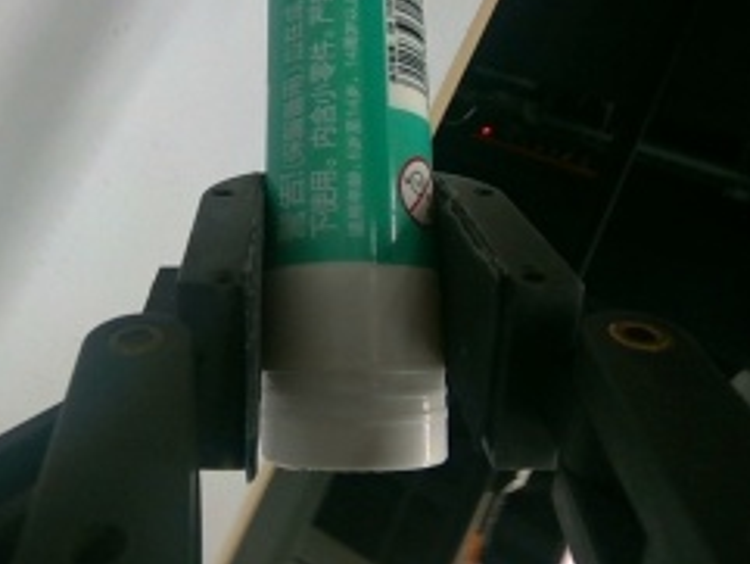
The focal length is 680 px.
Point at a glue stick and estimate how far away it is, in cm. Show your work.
Location: (353, 353)
Opposite edges: (269, 144), (427, 144)
Apparent size = 427 - 269 = 158 px
True size ~ 2.0 cm
Depth = focal length * true size / apparent size = 680 * 2.0 / 158 = 8.6 cm
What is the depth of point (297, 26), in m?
0.085
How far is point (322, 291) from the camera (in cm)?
8.0
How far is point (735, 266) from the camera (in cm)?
165.2
